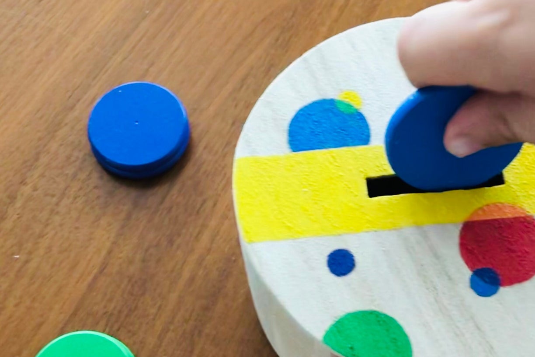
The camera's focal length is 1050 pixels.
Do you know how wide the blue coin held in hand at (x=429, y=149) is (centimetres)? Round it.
3
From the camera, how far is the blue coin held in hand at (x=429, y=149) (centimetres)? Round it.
29
